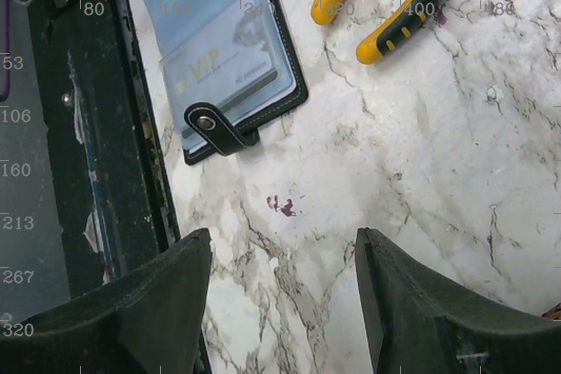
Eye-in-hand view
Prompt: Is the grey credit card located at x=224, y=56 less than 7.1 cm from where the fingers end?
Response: No

